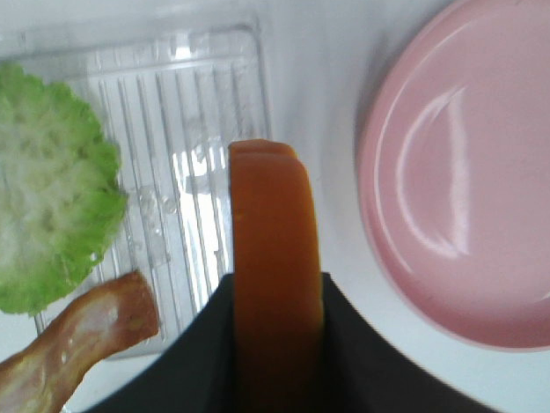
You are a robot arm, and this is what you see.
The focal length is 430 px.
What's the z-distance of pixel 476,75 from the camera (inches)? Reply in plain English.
The camera sees pixel 476,75 at a depth of 10.0 inches.
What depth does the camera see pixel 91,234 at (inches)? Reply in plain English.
Pixel 91,234 lies at roughly 9.6 inches from the camera.
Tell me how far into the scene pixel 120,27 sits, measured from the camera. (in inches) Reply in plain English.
The camera sees pixel 120,27 at a depth of 9.6 inches.
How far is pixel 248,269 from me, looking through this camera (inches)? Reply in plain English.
From where the picture was taken, pixel 248,269 is about 3.4 inches away.
